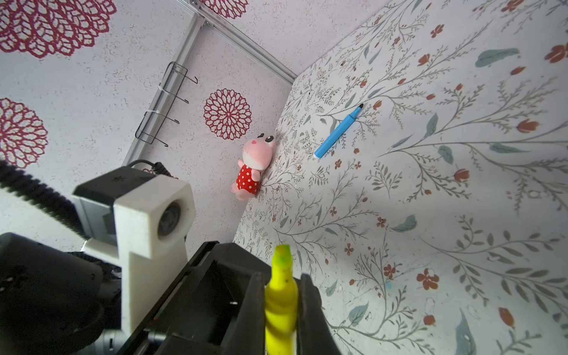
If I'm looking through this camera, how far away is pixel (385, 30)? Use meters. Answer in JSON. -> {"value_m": 0.366}
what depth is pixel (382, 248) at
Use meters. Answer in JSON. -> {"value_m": 0.221}
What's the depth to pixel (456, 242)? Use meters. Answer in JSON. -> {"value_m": 0.169}
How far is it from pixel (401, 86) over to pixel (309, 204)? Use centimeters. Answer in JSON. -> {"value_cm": 22.6}
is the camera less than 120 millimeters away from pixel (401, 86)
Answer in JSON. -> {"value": false}
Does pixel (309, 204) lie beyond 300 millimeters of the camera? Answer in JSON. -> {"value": true}
